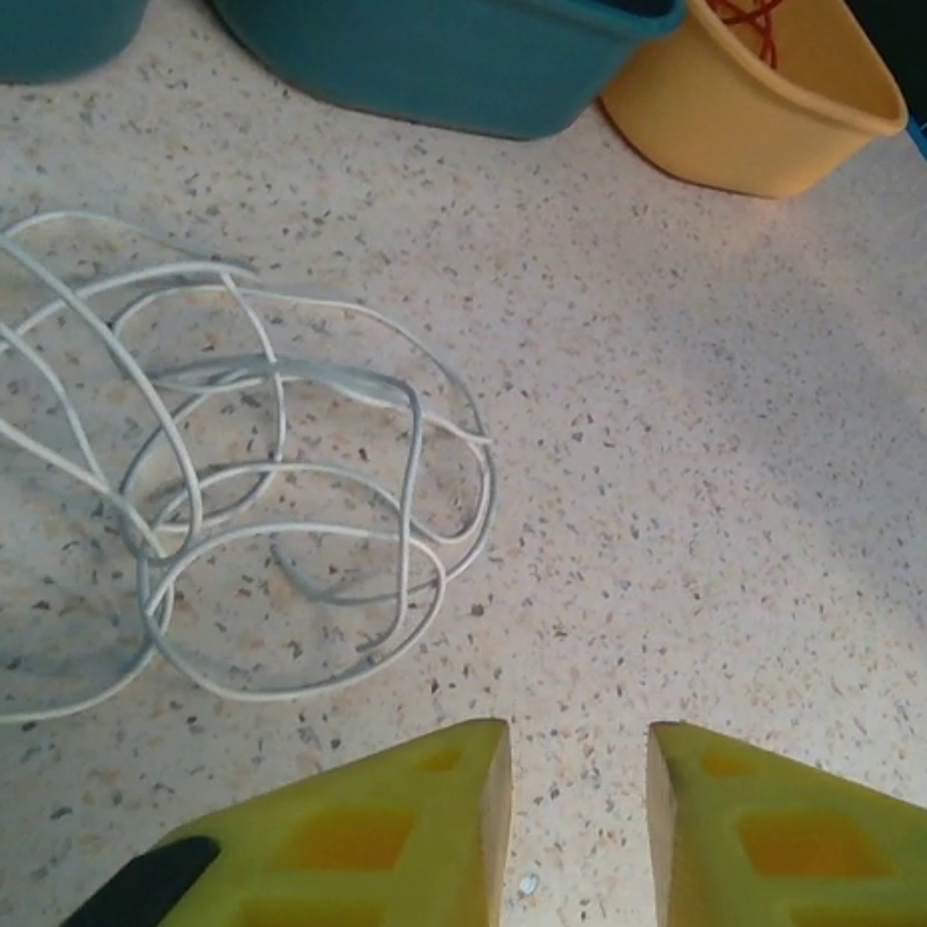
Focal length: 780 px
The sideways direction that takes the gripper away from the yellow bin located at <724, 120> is left.
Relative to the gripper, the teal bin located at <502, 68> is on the left.
